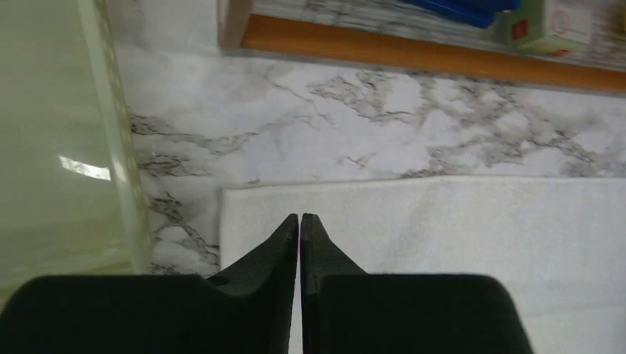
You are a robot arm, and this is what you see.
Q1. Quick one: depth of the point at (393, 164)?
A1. 26.3 cm.

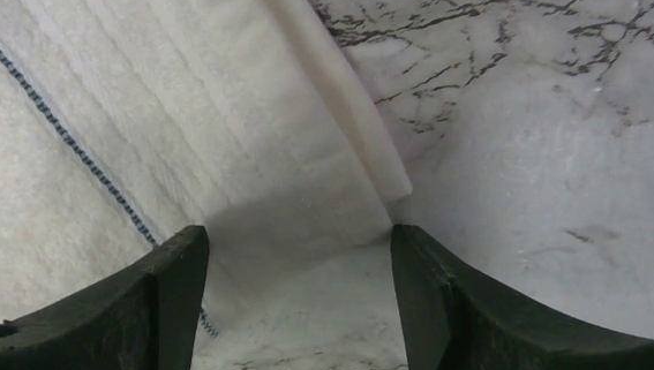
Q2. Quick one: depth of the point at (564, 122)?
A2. 13.3 cm.

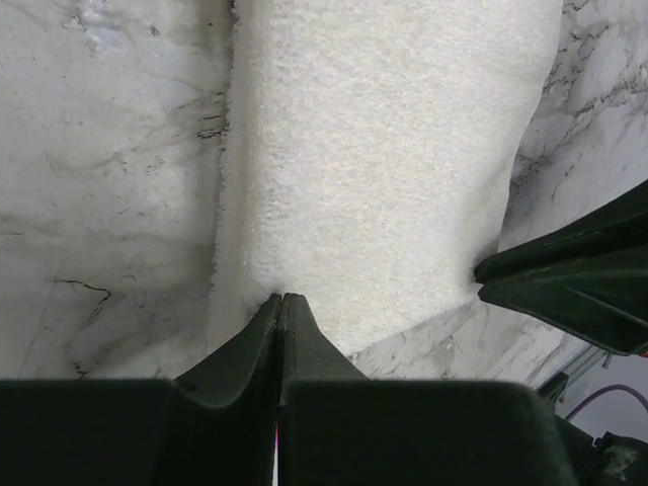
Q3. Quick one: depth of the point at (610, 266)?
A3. 19.5 cm.

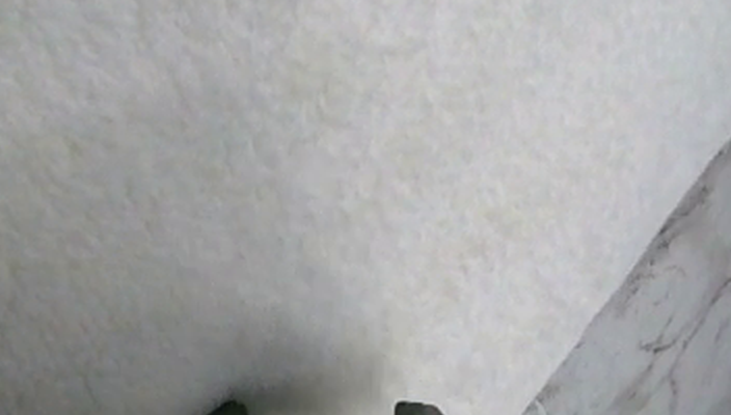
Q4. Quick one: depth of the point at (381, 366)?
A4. 15.2 cm.

